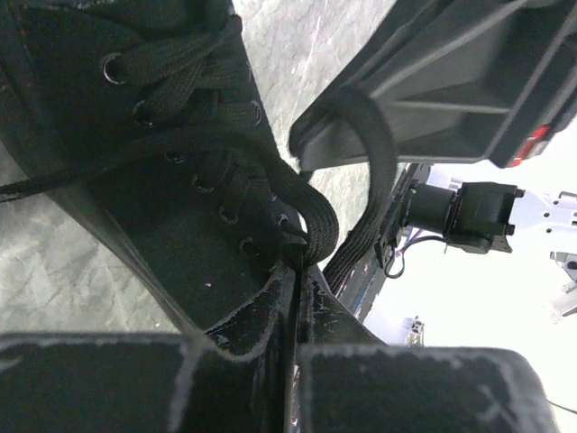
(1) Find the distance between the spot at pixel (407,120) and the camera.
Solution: 14.0 centimeters.
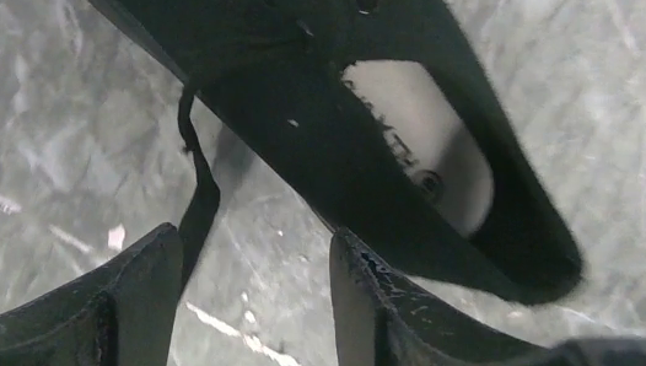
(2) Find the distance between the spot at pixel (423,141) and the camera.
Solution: 19.1 centimeters.
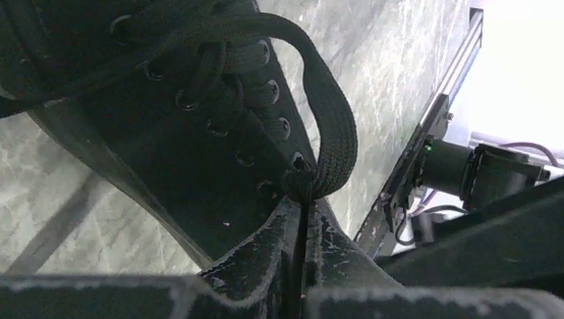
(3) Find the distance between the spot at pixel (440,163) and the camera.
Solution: 51.6 centimeters.
